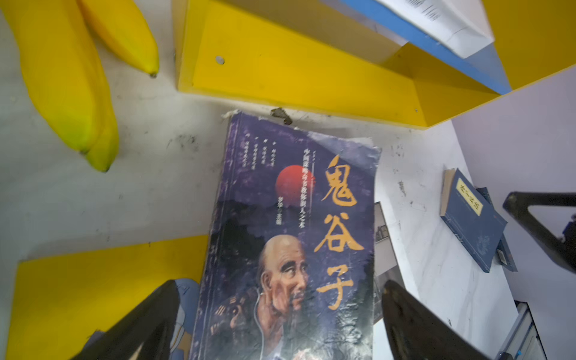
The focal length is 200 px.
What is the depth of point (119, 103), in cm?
17.7
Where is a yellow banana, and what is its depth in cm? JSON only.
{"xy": [115, 18], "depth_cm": 13.8}
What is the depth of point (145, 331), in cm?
7.0
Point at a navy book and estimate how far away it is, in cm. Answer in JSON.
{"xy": [469, 214], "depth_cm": 44.5}
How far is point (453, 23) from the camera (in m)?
0.18
